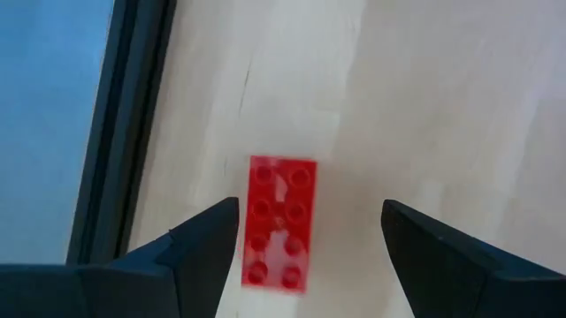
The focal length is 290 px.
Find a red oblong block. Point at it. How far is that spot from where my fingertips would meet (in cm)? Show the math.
Where the fingertips would meet: at (312, 212), depth ≈ 11.0 cm
Red oblong block: at (282, 223), depth ≈ 13.3 cm
Forward = object depth − fingertip depth = 13.3 − 11.0 = 2.3 cm
Right of the fingertips ≈ -1.2 cm
Down from the fingertips ≈ 1.0 cm
Total distance = √(forward² + right² + down²) = √(2.3² + (-1.2)² + 1.0²) = 2.8 cm
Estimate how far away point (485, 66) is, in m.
0.140
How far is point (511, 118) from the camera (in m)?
0.140
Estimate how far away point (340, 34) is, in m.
0.147
